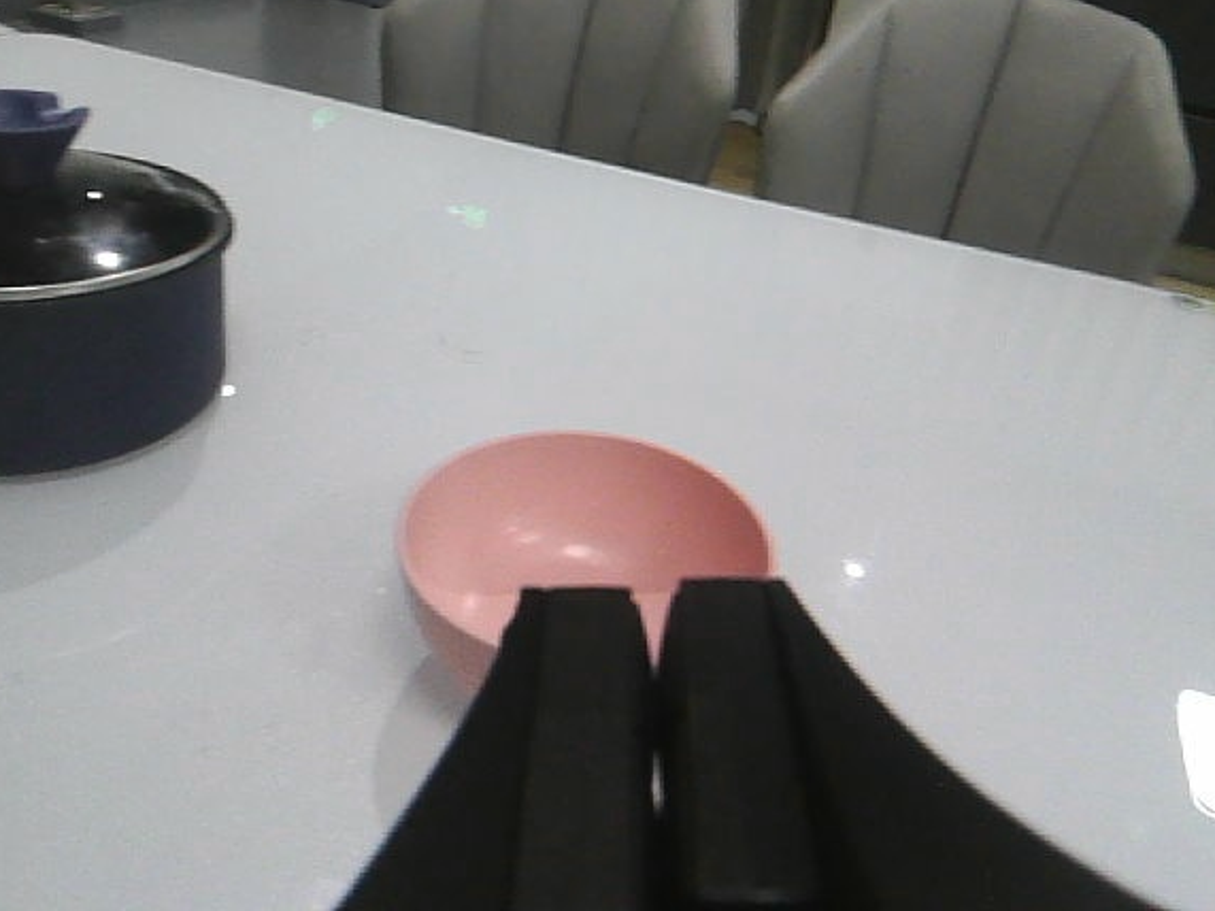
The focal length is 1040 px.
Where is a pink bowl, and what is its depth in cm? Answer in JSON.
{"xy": [547, 507], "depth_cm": 43.0}
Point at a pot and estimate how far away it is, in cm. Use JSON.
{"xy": [90, 313], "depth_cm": 41.8}
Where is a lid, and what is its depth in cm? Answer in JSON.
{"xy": [52, 224], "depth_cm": 44.6}
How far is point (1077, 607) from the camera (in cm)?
47.1
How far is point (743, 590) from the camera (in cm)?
10.6
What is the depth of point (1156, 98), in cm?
116.9
